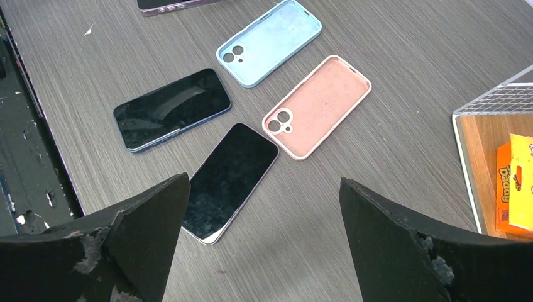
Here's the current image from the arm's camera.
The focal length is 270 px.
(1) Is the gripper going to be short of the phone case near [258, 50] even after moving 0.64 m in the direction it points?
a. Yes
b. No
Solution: b.
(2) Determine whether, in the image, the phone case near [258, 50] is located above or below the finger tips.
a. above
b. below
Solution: a.
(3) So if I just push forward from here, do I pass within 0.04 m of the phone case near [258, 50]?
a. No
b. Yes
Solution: a.
